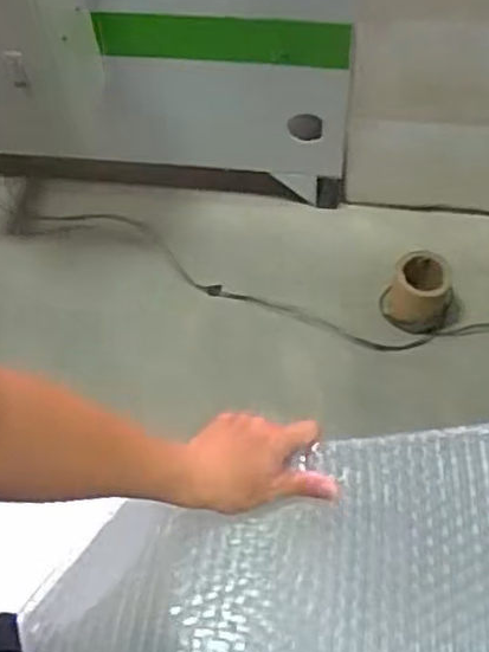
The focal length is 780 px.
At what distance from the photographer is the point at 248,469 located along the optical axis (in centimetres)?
62.5

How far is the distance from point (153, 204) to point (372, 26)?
60.3 cm

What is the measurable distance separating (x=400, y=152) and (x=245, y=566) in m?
1.076

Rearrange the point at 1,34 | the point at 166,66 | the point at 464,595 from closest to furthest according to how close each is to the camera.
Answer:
1. the point at 464,595
2. the point at 1,34
3. the point at 166,66

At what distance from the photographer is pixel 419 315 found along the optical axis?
1.528 meters

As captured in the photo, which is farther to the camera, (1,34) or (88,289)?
(88,289)

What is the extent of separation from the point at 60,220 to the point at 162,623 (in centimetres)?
118.8

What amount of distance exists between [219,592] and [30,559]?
6.39 inches

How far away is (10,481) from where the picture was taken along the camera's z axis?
458mm

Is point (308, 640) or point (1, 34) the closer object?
point (308, 640)

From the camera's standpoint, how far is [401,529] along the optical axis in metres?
0.588

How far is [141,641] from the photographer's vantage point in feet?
1.992

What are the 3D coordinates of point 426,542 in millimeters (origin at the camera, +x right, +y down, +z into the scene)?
(127, 148, 575)

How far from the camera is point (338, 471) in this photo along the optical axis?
629 millimetres

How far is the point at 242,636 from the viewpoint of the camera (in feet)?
1.942

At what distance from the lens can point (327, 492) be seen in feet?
2.045

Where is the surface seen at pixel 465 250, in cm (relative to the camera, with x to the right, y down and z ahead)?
(44.7, -15.5, 157.2)

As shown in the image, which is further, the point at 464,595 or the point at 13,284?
the point at 13,284

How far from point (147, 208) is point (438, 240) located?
0.615 m

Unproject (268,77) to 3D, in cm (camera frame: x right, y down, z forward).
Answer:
(4.4, -45.7, 138.0)

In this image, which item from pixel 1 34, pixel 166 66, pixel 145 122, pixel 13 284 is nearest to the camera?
pixel 1 34

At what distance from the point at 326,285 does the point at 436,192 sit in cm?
30.5

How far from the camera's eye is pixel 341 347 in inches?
60.57
